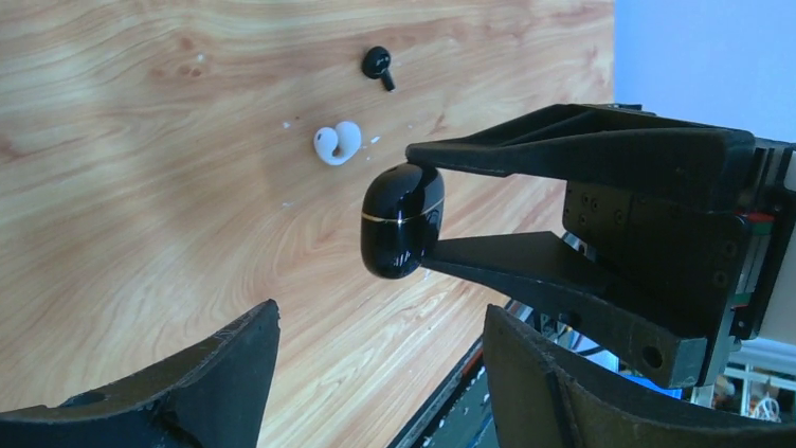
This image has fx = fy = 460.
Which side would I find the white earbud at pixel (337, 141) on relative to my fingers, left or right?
left
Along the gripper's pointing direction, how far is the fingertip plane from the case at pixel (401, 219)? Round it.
approx. 4 cm
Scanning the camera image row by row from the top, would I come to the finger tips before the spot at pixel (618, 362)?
yes
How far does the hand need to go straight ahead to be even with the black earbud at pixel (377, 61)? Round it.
approx. 18 cm
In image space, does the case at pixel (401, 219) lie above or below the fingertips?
above
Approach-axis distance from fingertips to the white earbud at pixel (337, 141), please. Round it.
approx. 12 cm
